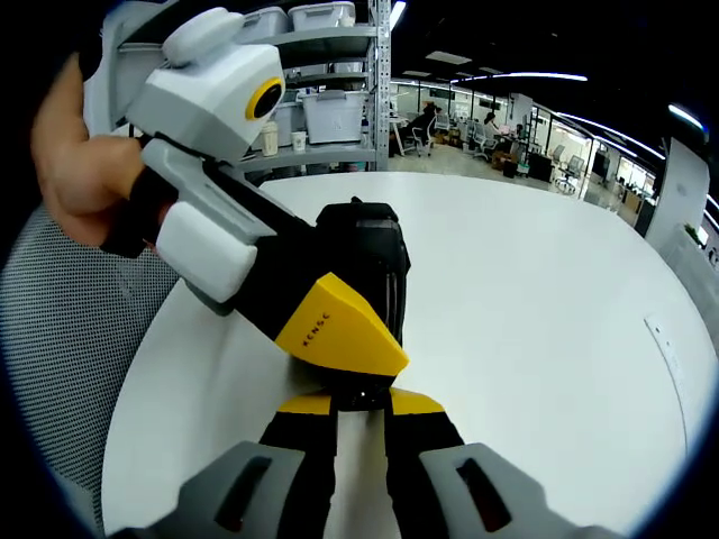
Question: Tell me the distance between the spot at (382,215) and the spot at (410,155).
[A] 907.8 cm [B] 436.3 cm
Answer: B

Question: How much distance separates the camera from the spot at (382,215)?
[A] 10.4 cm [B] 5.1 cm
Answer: A

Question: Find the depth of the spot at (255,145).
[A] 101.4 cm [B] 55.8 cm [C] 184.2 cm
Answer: A

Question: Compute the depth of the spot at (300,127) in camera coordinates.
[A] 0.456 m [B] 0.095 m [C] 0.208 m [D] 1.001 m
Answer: D

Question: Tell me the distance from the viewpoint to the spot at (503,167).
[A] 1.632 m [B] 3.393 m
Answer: B

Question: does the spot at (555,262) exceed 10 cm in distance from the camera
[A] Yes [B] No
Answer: A

